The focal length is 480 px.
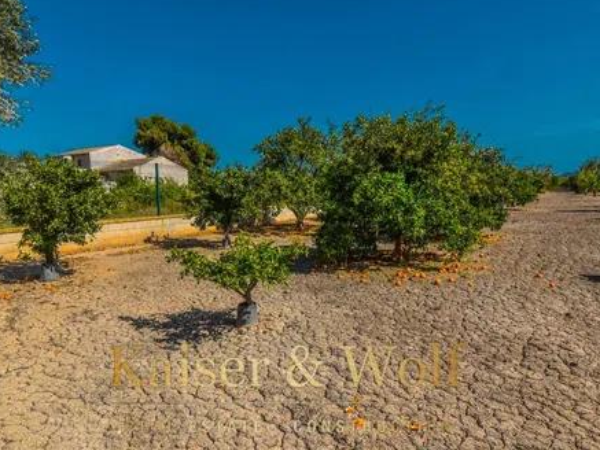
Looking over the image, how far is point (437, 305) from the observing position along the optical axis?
873 centimetres

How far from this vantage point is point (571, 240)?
1682 centimetres

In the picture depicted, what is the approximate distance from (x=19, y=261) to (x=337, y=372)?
40.0ft

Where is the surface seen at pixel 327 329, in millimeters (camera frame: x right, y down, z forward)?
(432, 1659, 7541)

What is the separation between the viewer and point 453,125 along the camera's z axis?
40.1 feet

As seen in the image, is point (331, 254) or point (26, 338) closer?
point (26, 338)

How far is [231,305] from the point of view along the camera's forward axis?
8.96 m

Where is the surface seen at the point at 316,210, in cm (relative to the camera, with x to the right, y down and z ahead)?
(74, -65, 2167)

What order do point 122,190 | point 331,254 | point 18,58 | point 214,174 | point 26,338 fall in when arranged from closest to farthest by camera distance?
point 26,338
point 18,58
point 331,254
point 214,174
point 122,190

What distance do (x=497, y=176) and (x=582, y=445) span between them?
1750 cm

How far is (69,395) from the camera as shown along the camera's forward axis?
218 inches

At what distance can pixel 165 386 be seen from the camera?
224 inches

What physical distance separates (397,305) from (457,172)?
5164 millimetres

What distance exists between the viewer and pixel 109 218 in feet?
57.6

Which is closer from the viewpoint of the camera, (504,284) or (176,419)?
(176,419)

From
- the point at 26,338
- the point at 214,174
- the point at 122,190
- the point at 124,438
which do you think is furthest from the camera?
the point at 122,190

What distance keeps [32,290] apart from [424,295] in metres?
8.52

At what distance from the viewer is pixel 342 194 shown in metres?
12.4

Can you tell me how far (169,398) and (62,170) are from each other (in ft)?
26.4

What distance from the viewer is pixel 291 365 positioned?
620cm

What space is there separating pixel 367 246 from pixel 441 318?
4960mm

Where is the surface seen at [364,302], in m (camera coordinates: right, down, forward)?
(1.22, 1.47, 9.07)

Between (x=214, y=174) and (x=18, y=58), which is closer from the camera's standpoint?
(x=18, y=58)
